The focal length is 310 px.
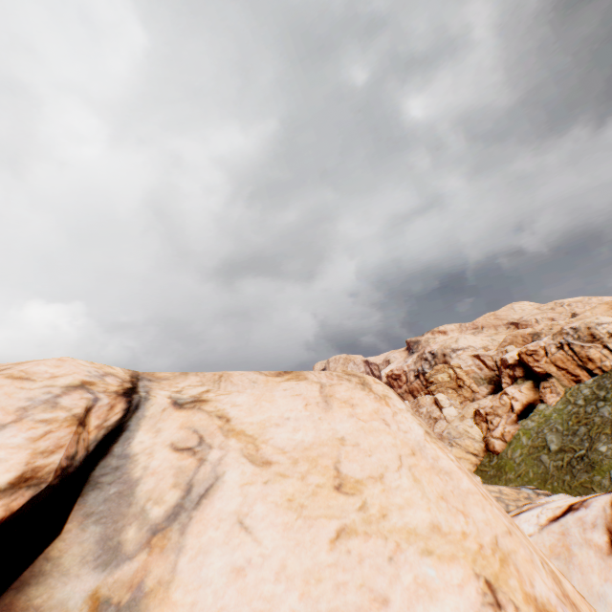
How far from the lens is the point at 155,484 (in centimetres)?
468

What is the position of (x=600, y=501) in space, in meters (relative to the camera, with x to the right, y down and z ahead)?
(6.82, 4.54, 7.10)

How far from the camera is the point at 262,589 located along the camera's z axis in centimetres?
386

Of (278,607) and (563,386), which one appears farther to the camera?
(563,386)

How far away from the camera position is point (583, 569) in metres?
6.35

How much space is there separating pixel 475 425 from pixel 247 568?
43.6 m

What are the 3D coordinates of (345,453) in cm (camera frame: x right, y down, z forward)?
(78, 289, 599)

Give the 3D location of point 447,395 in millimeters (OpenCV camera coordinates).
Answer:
(21693, 13751, 47062)

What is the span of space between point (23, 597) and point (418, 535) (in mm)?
5161

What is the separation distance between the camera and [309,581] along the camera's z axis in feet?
13.3

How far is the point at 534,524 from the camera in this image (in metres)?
7.73

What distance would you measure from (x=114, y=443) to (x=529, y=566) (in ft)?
23.0

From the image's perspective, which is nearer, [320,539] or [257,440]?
[320,539]

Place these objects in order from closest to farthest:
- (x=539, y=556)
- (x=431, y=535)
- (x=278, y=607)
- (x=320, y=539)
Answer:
(x=278, y=607) < (x=320, y=539) < (x=431, y=535) < (x=539, y=556)

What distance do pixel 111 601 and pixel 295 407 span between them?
4126mm

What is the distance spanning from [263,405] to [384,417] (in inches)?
122

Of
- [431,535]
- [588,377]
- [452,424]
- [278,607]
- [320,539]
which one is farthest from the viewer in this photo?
[452,424]

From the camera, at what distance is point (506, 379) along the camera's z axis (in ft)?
133

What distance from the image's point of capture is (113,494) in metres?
4.43

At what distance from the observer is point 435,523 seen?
5.14 meters

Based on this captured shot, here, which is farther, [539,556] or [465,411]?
[465,411]

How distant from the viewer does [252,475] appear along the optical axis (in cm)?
512

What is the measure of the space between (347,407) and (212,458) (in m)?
3.51
